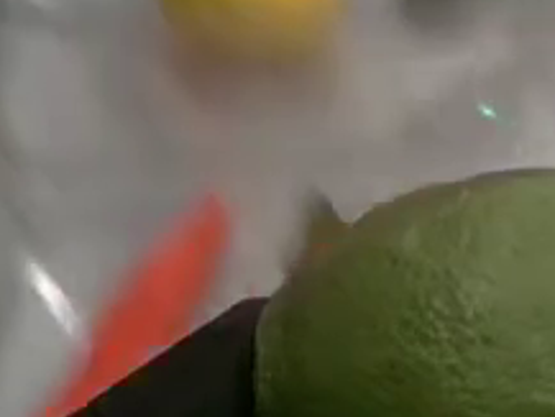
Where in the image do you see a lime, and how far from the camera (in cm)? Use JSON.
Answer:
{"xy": [487, 349], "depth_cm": 8.2}

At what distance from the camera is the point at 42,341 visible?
11.15 inches

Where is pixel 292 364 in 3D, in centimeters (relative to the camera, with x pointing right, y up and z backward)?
(0.2, -1.7, -9.0)

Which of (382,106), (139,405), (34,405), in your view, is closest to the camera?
(139,405)

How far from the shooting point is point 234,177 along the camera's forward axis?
0.307m

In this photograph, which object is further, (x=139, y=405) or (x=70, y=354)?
(x=70, y=354)

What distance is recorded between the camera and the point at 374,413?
84mm

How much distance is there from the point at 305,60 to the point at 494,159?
87mm

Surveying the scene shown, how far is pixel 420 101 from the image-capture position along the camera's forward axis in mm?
316

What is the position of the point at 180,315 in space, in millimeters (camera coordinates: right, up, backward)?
(-30, -34, -274)

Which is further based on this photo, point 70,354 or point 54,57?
point 54,57

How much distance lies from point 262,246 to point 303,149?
42mm

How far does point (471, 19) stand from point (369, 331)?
275 mm

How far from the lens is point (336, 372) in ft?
0.284

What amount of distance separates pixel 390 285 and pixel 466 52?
257mm

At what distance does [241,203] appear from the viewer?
0.301m

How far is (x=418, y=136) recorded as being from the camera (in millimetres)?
308

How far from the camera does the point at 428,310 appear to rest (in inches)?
3.34
